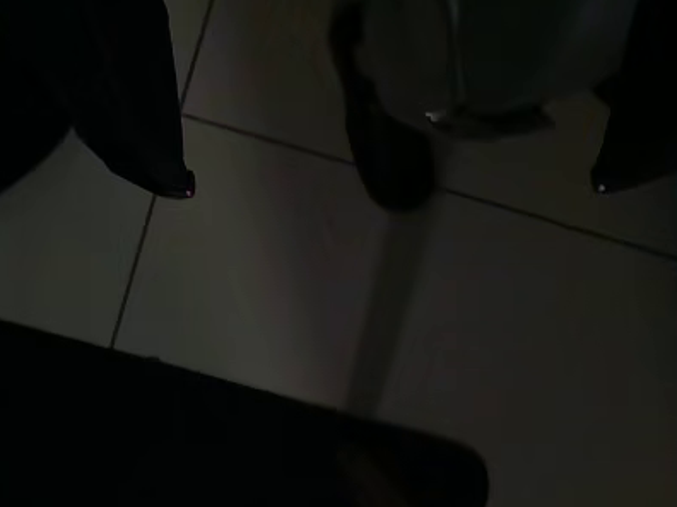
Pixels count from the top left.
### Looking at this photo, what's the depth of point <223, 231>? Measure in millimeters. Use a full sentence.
Point <223, 231> lies at roughly 625 mm from the camera.

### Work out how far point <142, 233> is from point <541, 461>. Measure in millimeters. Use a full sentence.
The distance from point <142, 233> to point <541, 461> is 433 mm.

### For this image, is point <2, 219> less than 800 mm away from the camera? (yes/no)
yes

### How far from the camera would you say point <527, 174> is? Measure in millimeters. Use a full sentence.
Relative to the camera, point <527, 174> sits at a depth of 631 mm.

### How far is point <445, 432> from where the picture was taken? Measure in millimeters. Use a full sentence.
As far as I can tell, point <445, 432> is 634 mm from the camera.

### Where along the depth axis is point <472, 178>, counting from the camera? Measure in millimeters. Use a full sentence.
Measured from the camera, point <472, 178> is 629 mm away.

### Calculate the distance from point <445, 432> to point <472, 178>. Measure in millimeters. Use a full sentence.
A string stretched from point <445, 432> to point <472, 178> would measure 240 mm.

